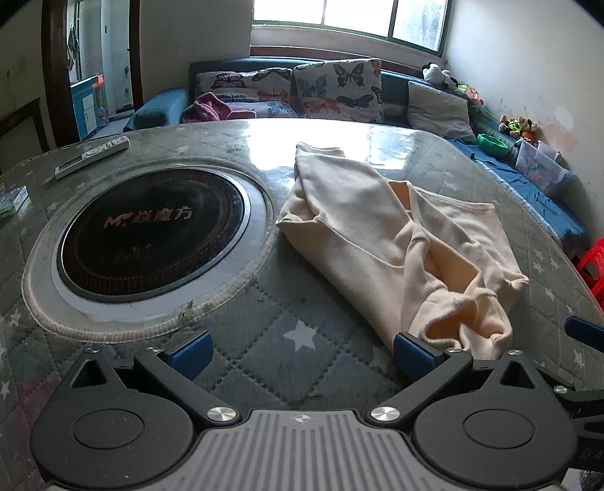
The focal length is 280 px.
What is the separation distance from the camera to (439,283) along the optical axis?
0.618 ft

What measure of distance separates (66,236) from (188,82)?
1.743m

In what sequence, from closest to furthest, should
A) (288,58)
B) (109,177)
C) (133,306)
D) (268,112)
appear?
(133,306) < (109,177) < (268,112) < (288,58)

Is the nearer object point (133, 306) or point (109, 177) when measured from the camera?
point (133, 306)

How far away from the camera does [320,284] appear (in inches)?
8.86

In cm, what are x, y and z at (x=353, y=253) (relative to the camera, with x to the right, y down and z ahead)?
(4.2, -1.1, 23.3)

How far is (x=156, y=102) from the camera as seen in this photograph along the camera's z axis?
104.8 centimetres

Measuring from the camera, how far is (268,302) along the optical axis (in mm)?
206

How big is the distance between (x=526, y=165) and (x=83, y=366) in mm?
2167

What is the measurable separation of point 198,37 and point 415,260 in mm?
1949

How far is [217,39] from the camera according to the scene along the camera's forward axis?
4.230ft

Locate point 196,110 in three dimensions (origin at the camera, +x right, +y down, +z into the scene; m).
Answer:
(-0.547, -0.799, 1.193)

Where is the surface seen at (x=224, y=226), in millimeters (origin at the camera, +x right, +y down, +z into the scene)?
(-77, -39, 263)

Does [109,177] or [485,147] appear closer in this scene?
[109,177]

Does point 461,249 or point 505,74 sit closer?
point 461,249

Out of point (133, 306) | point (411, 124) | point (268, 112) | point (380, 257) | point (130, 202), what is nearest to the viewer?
point (133, 306)

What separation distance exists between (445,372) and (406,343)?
0.041 m

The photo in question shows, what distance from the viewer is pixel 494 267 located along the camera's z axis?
241 mm

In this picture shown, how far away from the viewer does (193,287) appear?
208 mm

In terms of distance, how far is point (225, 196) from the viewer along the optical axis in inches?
11.84

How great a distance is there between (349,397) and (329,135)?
44.4cm

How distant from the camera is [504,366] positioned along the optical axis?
73 millimetres

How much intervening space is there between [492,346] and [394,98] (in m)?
2.058
